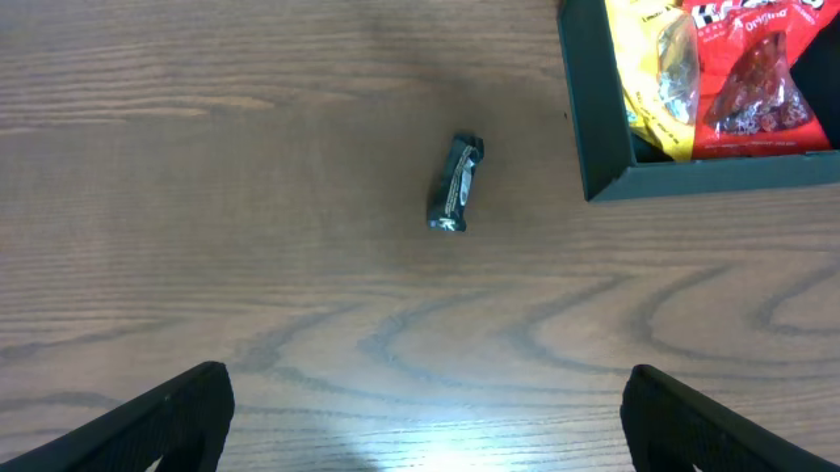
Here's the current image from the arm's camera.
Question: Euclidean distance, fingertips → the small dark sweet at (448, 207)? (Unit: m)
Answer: 0.247 meters

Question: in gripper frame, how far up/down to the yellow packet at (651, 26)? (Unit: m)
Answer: up by 0.074 meters

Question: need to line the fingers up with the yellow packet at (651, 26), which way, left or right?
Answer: right

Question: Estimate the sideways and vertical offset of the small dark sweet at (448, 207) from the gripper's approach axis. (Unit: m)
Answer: right by 0.019 meters, down by 0.055 meters

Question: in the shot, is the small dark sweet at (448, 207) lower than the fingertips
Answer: no

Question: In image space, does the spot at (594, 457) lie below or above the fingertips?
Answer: below

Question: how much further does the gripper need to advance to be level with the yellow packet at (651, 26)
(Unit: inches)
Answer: 11.0 inches

